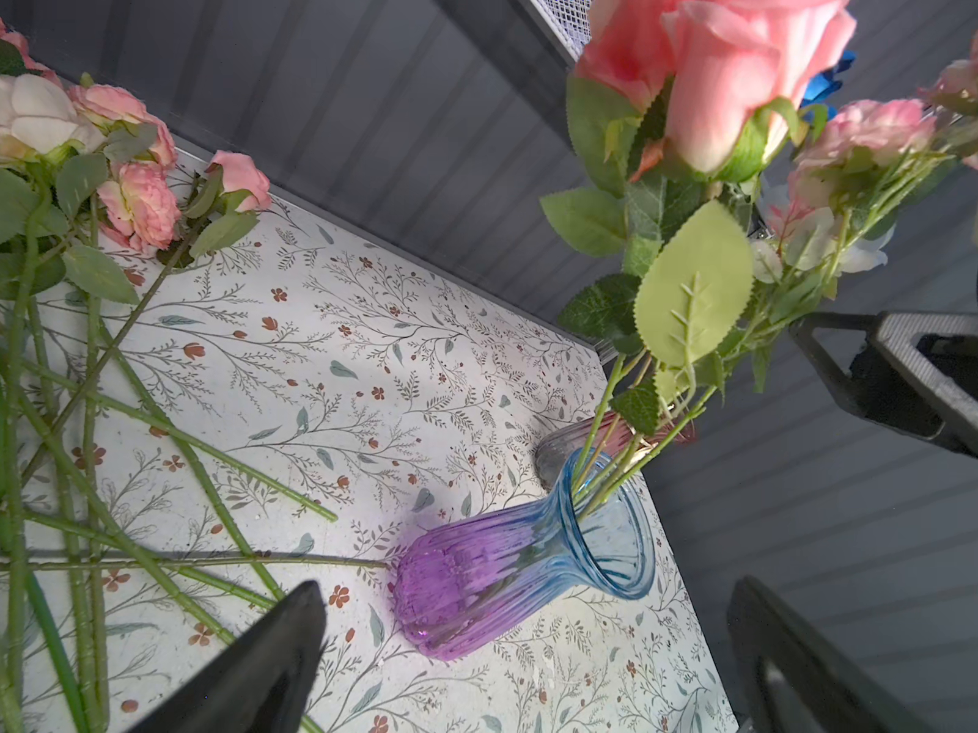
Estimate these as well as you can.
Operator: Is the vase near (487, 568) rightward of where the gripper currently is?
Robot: no
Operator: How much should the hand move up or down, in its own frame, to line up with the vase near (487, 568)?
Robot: down 18.3 cm
